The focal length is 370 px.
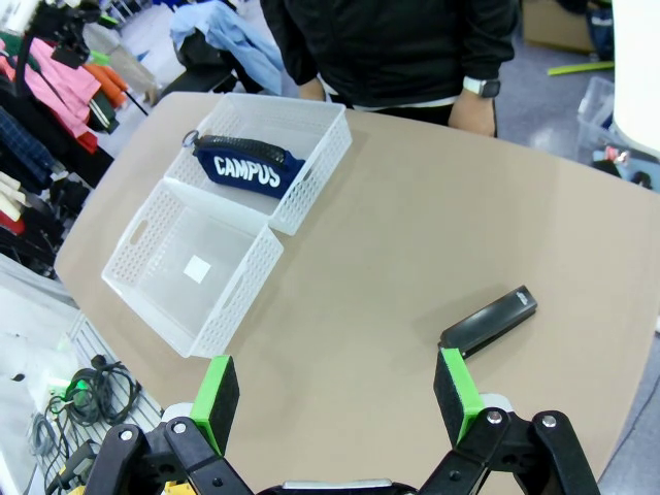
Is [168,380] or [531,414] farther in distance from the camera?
[168,380]

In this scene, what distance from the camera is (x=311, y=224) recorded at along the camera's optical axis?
55.5cm

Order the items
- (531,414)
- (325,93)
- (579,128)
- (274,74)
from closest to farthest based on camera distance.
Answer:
(531,414) → (325,93) → (579,128) → (274,74)

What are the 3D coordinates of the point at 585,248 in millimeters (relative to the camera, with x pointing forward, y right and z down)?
(391, 317, -10)

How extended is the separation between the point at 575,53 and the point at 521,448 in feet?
7.737

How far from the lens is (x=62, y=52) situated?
0.414 m

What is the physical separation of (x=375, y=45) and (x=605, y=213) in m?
0.436

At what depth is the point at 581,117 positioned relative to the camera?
1310 millimetres

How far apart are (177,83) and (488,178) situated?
2.204 m

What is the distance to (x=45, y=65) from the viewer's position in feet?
3.959

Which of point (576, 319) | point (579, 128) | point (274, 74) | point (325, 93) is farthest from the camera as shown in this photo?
point (274, 74)

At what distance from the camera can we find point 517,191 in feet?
1.497

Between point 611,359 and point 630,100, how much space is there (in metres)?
0.440

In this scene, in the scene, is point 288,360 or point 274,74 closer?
point 288,360

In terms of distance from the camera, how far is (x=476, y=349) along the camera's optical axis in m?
0.375

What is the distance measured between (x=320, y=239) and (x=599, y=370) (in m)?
0.409

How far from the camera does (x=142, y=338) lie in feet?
1.933

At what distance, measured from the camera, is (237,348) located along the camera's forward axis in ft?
1.677

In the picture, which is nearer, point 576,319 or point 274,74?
point 576,319

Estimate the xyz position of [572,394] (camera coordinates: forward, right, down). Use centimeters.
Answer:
(33.3, 26.8, 15.3)

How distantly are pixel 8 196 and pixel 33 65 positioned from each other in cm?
66.2

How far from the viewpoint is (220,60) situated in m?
1.977

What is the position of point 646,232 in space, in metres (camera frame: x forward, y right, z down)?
(0.363, 0.411, -0.031)
